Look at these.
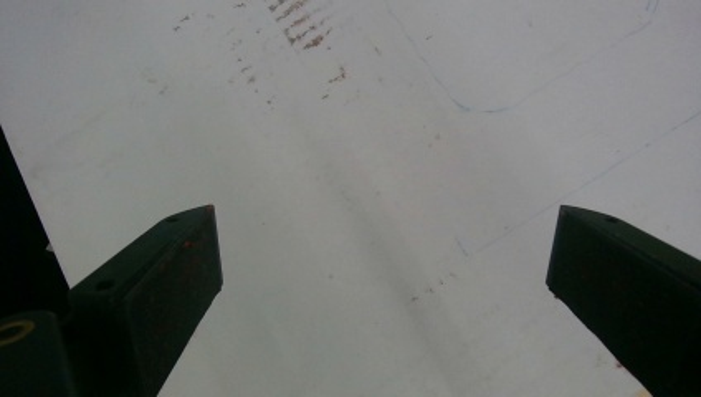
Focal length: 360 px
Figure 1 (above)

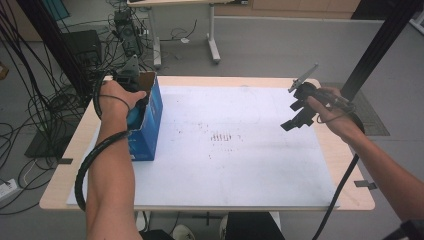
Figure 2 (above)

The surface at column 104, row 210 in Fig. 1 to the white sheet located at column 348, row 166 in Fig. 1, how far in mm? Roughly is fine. I'd say 179 mm.
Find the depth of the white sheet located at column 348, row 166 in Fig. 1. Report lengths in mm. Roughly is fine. I'd estimate 253 mm.
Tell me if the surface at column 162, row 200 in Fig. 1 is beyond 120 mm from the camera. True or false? true
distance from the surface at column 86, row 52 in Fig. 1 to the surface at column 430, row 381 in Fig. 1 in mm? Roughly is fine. About 349 mm, straight-line.
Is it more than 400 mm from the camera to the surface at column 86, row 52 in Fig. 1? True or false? false
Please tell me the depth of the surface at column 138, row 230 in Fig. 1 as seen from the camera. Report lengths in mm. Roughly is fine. About 254 mm from the camera.
